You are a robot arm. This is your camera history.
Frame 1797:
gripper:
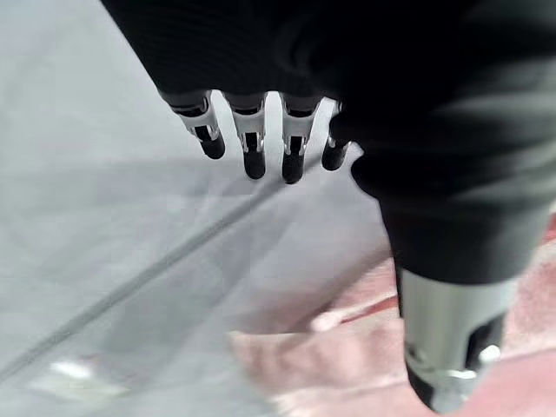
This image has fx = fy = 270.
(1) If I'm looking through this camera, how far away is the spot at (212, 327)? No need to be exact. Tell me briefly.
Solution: The spot at (212, 327) sits about 0.36 metres away.
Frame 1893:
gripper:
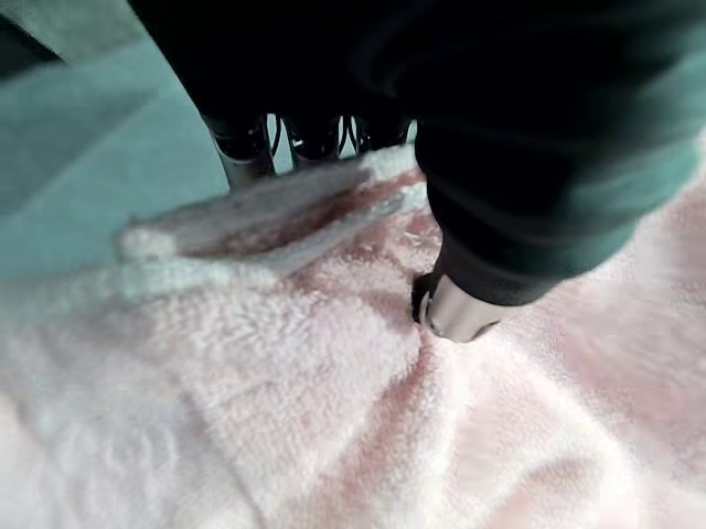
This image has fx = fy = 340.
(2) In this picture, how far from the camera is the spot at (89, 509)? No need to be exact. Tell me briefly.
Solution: Estimated at 0.13 metres.
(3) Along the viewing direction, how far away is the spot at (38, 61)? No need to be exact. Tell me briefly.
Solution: Maybe 0.19 metres.
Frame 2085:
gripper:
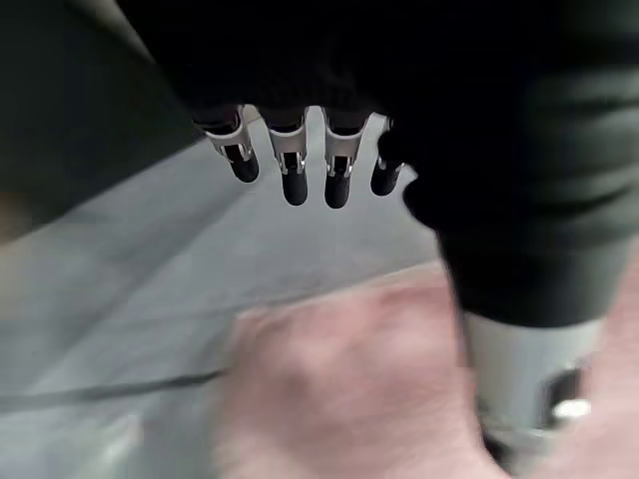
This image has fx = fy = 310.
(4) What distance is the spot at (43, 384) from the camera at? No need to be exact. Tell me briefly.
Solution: Maybe 0.46 metres.
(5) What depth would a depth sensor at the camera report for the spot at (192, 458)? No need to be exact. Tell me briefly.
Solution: Looks like 0.33 metres.
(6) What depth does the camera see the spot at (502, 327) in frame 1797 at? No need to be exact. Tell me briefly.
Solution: 0.07 metres.
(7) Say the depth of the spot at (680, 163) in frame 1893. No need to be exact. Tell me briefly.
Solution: Close to 0.05 metres.
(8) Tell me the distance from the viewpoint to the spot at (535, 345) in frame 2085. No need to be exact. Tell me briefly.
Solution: Approximately 0.07 metres.
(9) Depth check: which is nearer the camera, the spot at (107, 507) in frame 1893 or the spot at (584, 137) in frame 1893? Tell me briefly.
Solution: The spot at (584, 137) in frame 1893, I think.
